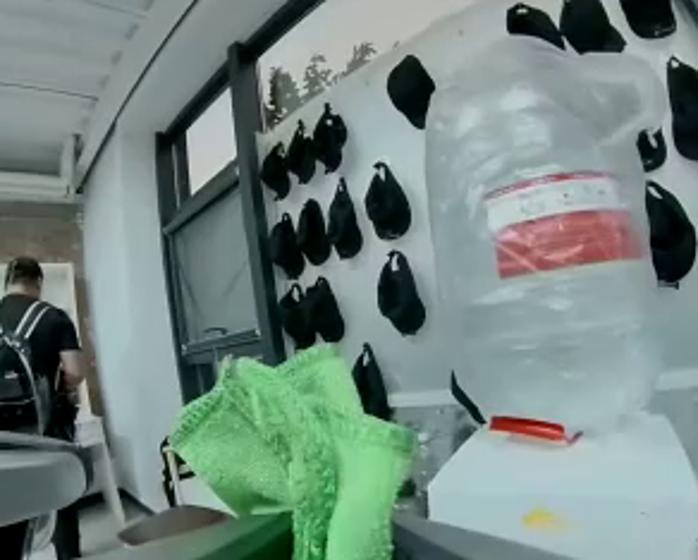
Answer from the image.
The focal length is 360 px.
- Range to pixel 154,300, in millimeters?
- 2023 mm
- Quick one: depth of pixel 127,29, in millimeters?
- 1704 mm
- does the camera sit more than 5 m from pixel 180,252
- no
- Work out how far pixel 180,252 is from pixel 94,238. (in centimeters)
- 98.8 cm
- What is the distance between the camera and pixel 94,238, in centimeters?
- 240.3 cm
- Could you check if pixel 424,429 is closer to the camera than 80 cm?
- no
